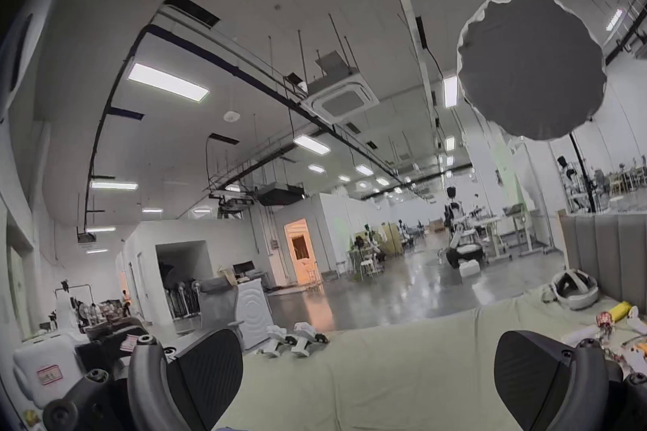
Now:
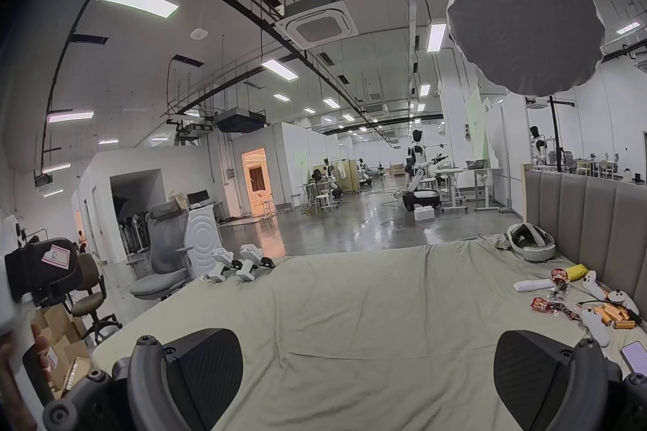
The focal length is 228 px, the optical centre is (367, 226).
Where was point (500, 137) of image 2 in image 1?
[531, 177]
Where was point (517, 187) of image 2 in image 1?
[556, 226]
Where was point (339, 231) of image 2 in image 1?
[387, 296]
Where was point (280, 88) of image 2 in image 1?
[314, 161]
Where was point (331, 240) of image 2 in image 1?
[380, 306]
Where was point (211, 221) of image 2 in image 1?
[260, 294]
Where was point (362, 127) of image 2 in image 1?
[397, 189]
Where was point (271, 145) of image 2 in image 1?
[312, 215]
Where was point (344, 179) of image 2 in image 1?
[386, 242]
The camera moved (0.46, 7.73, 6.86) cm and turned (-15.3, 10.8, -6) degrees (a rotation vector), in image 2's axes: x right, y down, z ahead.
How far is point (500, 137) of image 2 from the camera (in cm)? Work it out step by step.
In image 1: (531, 177)
Lens distortion: too large to triangulate
Depth by eye: about 316.8 cm
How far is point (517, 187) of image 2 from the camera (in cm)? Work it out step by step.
In image 1: (556, 226)
Lens distortion: too large to triangulate
Depth by eye: about 286.5 cm
